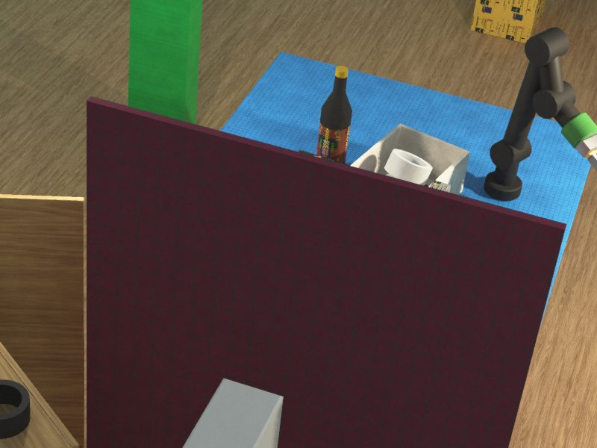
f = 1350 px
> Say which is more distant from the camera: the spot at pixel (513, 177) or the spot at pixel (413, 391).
The spot at pixel (513, 177).
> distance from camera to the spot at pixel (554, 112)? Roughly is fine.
10 feet.
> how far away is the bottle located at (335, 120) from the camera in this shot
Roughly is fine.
11 feet.
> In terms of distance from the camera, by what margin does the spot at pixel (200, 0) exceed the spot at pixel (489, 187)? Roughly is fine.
3 feet.
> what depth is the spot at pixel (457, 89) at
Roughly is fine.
17 feet.
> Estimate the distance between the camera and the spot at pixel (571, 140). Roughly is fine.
10 feet.
